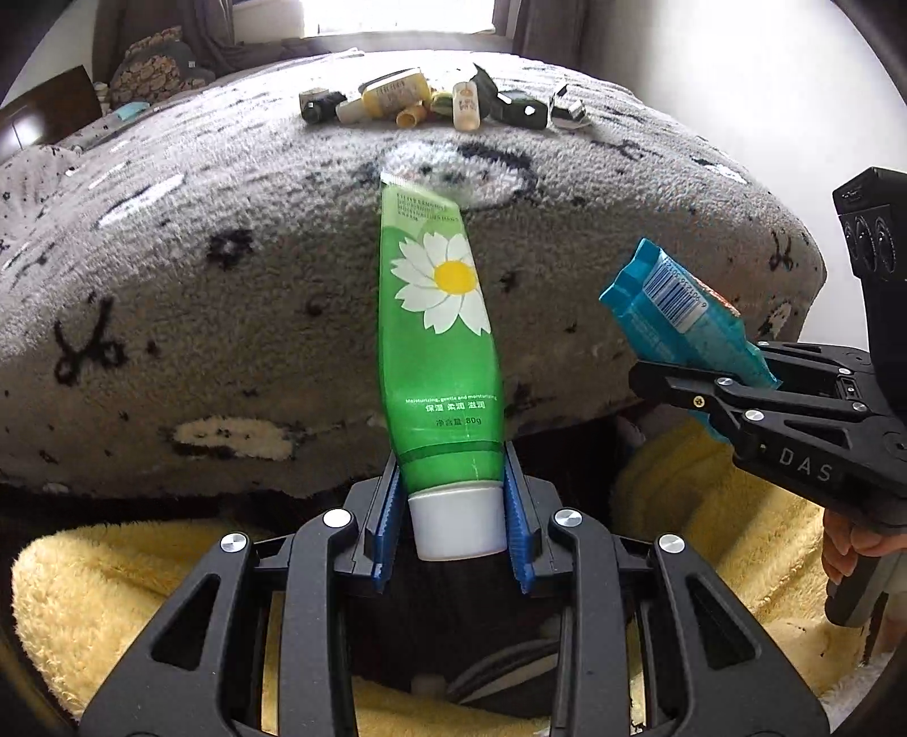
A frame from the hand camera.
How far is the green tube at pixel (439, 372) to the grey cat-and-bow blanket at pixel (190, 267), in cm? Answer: 14.2 centimetres
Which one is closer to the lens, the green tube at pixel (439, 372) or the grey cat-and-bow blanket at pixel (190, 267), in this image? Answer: the green tube
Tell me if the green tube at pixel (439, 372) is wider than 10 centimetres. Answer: no
